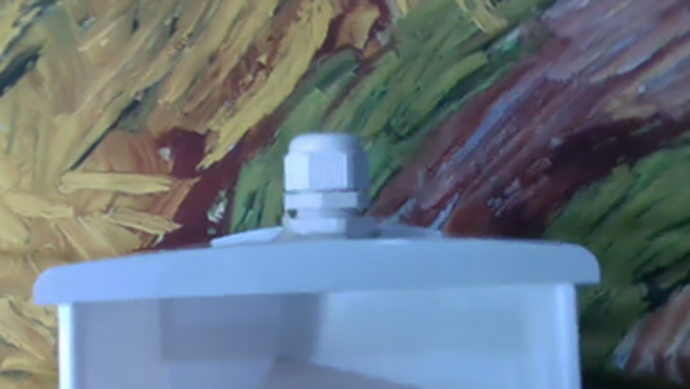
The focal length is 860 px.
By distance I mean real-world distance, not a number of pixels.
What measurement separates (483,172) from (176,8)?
18.0 centimetres

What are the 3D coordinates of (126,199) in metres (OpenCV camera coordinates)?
(-0.113, 0.003, 0.448)

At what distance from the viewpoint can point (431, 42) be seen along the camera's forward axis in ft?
1.452

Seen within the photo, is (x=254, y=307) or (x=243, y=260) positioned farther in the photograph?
(x=254, y=307)

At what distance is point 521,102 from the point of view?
0.440 metres

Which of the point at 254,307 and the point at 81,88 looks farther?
the point at 81,88

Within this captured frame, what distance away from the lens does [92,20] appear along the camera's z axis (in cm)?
44.9

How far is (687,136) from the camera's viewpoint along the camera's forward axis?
0.434 meters

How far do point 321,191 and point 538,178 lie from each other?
0.194 m

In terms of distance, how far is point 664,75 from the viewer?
1.429ft

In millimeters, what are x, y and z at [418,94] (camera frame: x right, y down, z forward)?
(38, -51, 442)

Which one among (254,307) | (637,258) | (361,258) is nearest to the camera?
(361,258)

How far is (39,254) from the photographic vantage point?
448 mm

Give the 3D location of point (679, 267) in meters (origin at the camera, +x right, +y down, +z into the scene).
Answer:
(0.169, 0.037, 0.433)

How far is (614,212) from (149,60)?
0.251m

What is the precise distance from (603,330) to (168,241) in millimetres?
227

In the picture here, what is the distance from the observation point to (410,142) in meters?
0.442

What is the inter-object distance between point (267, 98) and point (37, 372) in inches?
7.32

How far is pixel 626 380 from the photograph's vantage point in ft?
1.420

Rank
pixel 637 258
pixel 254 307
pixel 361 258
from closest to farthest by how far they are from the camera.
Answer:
1. pixel 361 258
2. pixel 254 307
3. pixel 637 258

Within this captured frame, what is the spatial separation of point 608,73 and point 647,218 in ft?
0.249

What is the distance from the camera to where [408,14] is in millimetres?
443

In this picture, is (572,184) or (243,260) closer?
(243,260)
